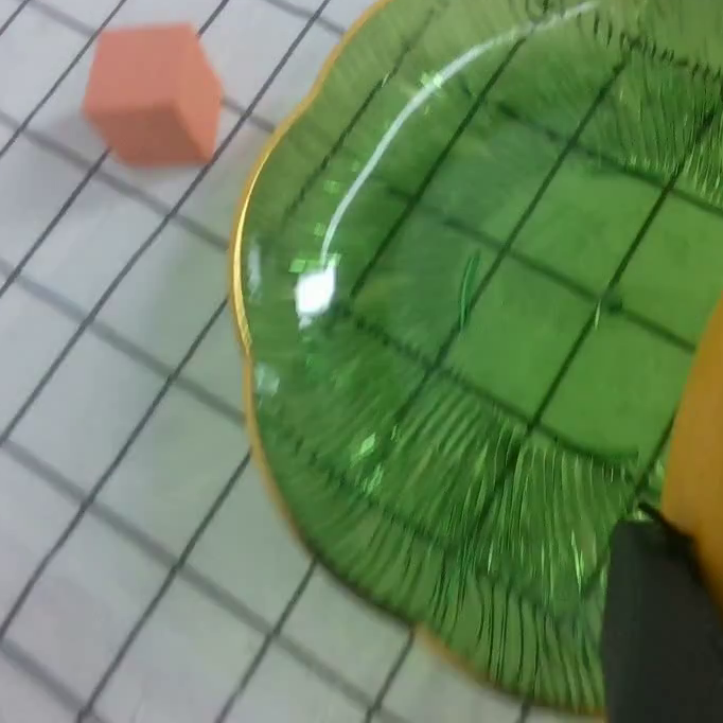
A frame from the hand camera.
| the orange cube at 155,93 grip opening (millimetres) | 51 |
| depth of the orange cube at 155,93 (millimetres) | 336 |
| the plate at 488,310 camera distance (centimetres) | 33 |
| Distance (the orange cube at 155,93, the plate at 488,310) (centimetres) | 14 |
